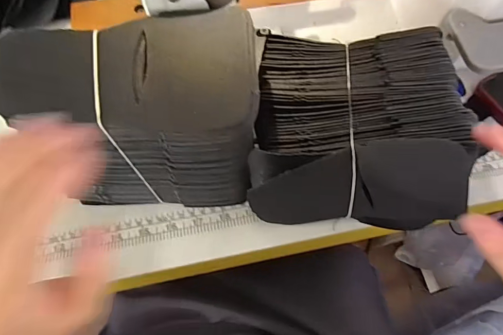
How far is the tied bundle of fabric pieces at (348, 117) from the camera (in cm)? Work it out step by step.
Opposite edges: (255, 121), (476, 121)
Physical size: about 20.6 cm
Size in the image = 476 - 255 = 221 px
Focal length: about 350 px
Distance from the camera = focal length * physical size / size in the image = 350 * 20.6 / 221 = 32.6 cm
